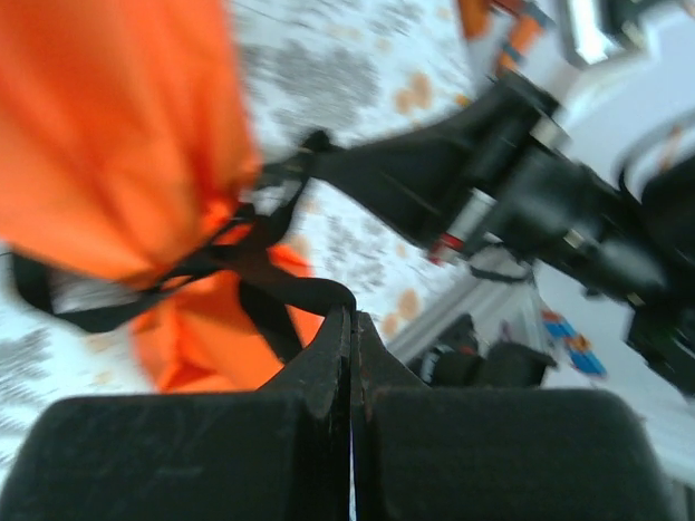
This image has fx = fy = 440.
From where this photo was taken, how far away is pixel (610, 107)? Its depth is about 58.0 centimetres.
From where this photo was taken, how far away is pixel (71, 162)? Its depth is about 25.6 centimetres.
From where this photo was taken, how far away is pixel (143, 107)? Its depth is about 24.9 centimetres.
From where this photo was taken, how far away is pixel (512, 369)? Its depth is about 45.3 centimetres.
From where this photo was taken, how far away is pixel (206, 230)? Its depth is about 29.0 centimetres.
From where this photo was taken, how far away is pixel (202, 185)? Its depth is about 28.9 centimetres.
